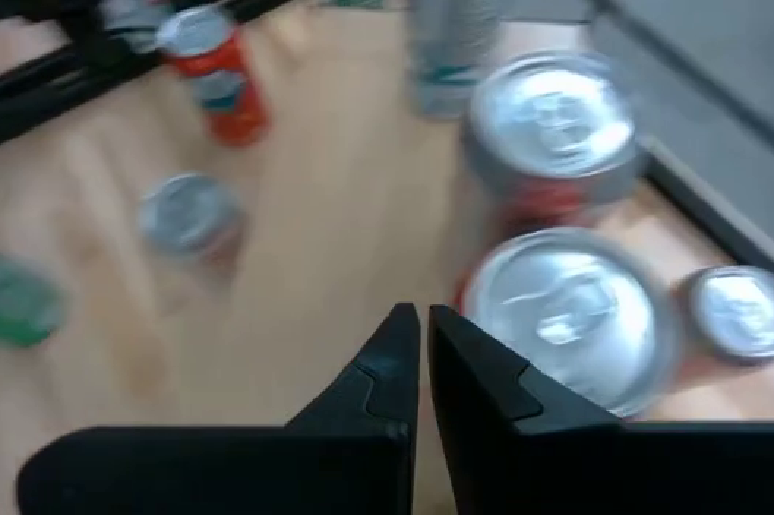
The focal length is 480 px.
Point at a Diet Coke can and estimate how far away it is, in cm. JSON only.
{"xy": [553, 154], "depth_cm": 15.1}
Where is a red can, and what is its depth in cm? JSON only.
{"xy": [199, 34], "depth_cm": 38.6}
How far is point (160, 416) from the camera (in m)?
0.381
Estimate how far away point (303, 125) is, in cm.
31.2
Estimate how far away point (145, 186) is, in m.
0.472
